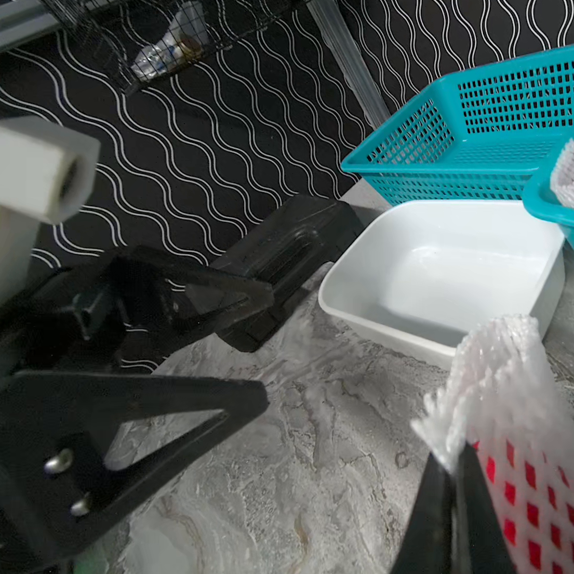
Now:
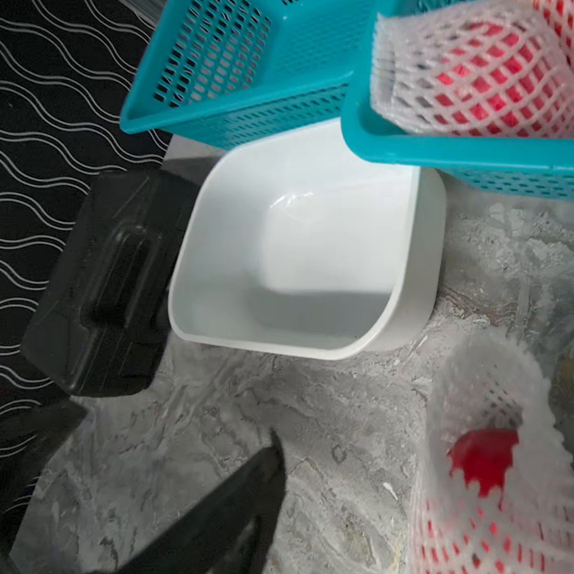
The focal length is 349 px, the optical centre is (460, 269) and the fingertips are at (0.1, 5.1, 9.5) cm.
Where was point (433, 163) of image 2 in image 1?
out of view
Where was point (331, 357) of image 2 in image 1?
[436, 354]
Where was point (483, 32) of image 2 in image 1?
out of view
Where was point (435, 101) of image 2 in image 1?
out of view
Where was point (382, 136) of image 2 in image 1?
[555, 205]
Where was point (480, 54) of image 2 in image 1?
out of view
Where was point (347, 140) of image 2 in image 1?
[525, 202]
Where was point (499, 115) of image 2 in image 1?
out of view
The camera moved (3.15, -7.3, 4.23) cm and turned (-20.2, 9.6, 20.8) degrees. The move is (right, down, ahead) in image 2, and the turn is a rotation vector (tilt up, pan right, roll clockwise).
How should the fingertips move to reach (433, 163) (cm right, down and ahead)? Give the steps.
In image 1: out of view, so can't triangulate
Depth by eye ≈ 15.5 cm
Right of the camera ≈ -1.2 cm
Down from the camera ≈ -4.4 cm
Offset = (right, down, depth) - fingertips = (-1.2, -4.4, 15.5) - (0.1, 5.1, 9.5) = (-1.3, -9.5, 6.0) cm
Would the fingertips close on that exact spot? no
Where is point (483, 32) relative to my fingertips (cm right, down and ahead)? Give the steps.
In image 1: out of view, so can't triangulate
Depth by eye ≈ 16.7 cm
Right of the camera ≈ 1.1 cm
Down from the camera ≈ -10.6 cm
Offset = (right, down, depth) - fingertips = (1.1, -10.6, 16.7) - (0.1, 5.1, 9.5) = (1.0, -15.7, 7.2) cm
Would the fingertips close on that exact spot? no
